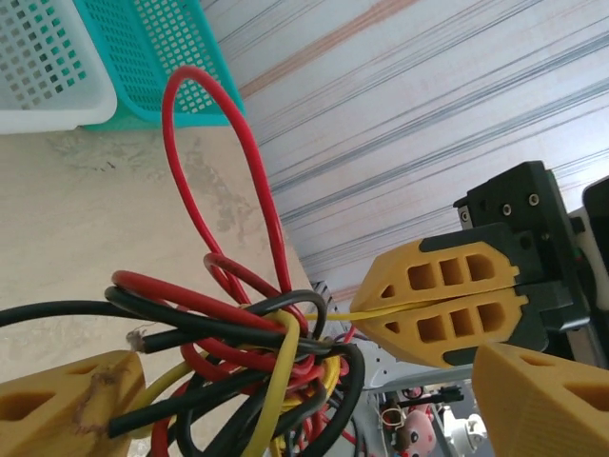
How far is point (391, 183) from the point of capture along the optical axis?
0.791 metres

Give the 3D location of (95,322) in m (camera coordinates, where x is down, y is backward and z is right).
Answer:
(0.098, -0.375, -0.209)

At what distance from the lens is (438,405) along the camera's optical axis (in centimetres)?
137.4

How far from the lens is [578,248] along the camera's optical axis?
159 millimetres

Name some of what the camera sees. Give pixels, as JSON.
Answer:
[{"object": "knotted cables", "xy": [248, 353]}]

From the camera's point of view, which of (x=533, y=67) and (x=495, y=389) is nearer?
(x=495, y=389)

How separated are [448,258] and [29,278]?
0.360 meters

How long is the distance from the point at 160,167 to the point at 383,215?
0.481 m

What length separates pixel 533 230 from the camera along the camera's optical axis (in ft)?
0.523

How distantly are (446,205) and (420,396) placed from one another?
1.861 ft

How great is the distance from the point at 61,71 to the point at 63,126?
0.300 ft

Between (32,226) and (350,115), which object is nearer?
(32,226)

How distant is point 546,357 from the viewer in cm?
7.9

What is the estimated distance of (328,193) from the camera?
33.06 inches

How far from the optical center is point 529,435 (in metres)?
0.071

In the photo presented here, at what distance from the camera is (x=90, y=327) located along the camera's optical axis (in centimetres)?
36.8

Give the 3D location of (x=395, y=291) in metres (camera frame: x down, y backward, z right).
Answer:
(0.026, -0.150, 0.038)

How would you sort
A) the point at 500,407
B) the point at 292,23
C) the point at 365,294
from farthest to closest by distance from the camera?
1. the point at 292,23
2. the point at 365,294
3. the point at 500,407
